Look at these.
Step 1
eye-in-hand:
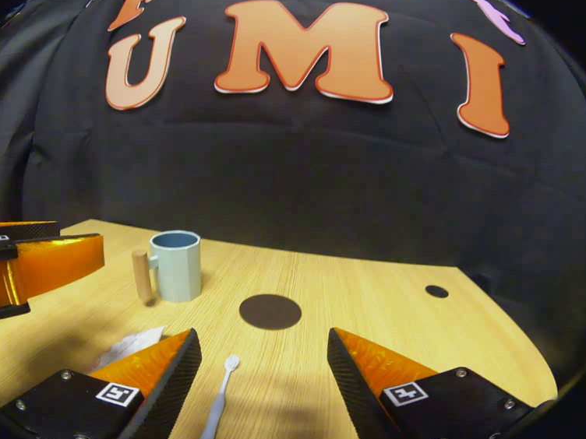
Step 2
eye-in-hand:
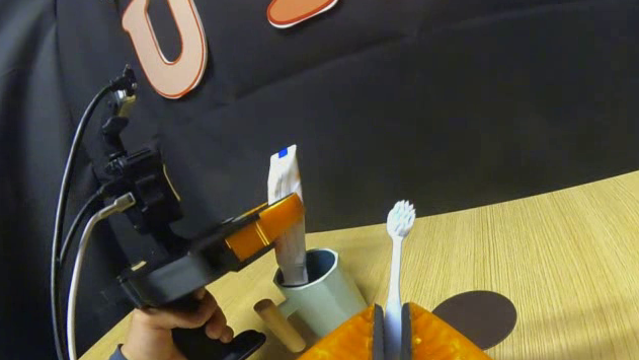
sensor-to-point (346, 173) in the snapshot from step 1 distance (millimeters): 499
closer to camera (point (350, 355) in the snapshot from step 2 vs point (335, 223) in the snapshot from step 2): point (350, 355) in the snapshot from step 2
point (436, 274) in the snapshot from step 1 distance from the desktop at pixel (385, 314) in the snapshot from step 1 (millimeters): 246
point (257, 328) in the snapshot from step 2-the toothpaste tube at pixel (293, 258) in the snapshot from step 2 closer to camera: toothpaste tube at pixel (293, 258) in the snapshot from step 2
